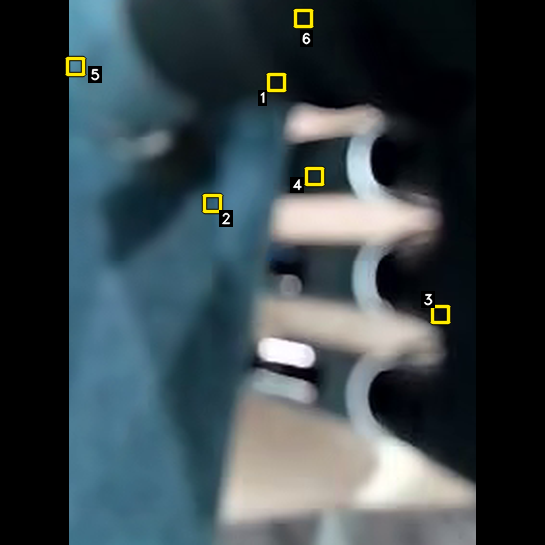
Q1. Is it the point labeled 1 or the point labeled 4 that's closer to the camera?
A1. point labeled 1

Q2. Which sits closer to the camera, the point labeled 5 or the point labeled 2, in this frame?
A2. point labeled 5

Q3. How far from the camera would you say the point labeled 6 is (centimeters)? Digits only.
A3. 6.7

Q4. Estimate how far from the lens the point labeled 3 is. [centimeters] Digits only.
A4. 8.7

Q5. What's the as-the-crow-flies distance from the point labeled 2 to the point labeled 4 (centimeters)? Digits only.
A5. 2.5

